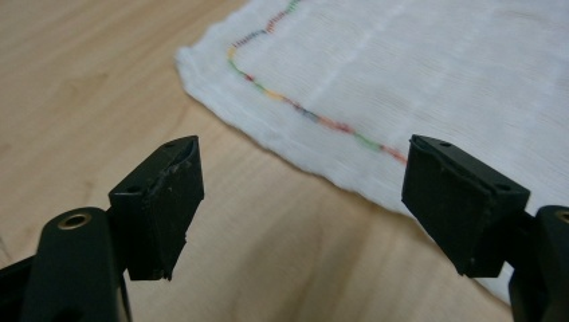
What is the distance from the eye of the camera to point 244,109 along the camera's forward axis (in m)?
0.167

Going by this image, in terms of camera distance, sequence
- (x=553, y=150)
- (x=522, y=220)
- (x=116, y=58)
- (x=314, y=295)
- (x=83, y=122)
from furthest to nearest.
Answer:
1. (x=116, y=58)
2. (x=83, y=122)
3. (x=553, y=150)
4. (x=314, y=295)
5. (x=522, y=220)

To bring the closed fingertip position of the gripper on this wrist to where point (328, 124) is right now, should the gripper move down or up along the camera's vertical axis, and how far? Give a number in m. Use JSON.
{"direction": "up", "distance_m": 0.022}

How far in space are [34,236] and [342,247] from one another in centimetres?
14.6

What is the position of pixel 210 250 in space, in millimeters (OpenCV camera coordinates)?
(-34, 40, 131)

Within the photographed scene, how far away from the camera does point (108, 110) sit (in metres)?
0.172

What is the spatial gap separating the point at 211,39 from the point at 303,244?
14.8cm

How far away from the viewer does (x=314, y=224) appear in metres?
0.134

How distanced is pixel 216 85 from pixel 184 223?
0.370ft

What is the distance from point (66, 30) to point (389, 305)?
270 mm

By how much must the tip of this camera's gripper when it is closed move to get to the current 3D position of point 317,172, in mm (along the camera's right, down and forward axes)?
(6, 4, 34)

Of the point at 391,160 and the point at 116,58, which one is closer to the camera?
the point at 391,160

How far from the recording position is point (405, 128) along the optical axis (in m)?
0.155

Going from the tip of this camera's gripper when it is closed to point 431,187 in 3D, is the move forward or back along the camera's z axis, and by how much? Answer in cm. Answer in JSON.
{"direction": "back", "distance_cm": 2.6}

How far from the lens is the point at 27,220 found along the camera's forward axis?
143 mm

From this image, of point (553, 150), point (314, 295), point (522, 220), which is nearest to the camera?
point (522, 220)

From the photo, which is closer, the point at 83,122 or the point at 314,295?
the point at 314,295

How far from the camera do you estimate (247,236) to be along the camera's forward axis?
13.3 centimetres

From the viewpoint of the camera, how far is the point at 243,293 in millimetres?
122

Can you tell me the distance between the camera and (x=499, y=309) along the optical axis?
11.4 cm

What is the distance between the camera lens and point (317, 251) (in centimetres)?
12.8

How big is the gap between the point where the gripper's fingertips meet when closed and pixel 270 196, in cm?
3.7

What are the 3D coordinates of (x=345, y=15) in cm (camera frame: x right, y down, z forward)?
(4.2, -10.0, 19.9)

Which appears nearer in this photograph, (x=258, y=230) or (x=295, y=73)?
(x=258, y=230)

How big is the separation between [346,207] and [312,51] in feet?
0.341

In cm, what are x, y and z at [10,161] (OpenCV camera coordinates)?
(-15.2, 0.0, 16.0)

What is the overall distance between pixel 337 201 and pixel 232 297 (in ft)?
0.204
